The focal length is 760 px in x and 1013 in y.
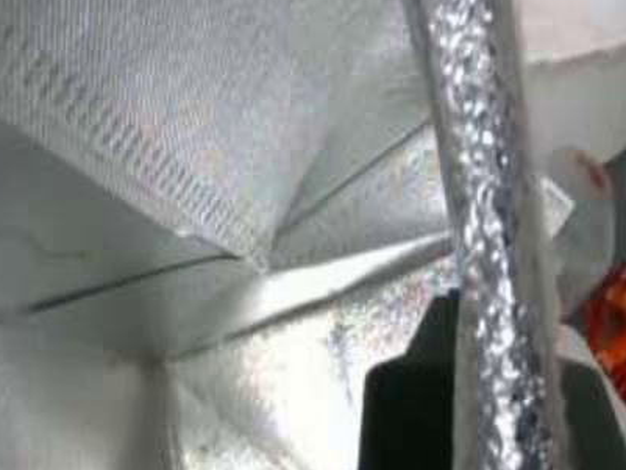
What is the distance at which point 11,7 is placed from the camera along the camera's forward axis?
14.5 cm

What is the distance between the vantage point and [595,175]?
18.16 inches

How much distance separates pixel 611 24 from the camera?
2.008ft

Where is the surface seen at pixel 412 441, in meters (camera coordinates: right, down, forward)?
(0.014, 0.022, 0.106)

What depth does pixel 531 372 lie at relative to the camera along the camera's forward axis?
86 mm

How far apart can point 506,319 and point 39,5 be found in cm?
10.1

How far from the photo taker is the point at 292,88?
0.622ft

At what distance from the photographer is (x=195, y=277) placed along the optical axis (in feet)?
0.837

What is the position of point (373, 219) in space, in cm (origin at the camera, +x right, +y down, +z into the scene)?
(2.0, -0.3, 24.7)

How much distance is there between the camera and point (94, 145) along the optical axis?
176 millimetres

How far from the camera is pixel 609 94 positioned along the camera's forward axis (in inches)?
19.40

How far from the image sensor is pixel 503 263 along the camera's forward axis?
9.0 cm

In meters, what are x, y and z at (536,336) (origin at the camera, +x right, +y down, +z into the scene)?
(0.027, 0.009, 0.088)
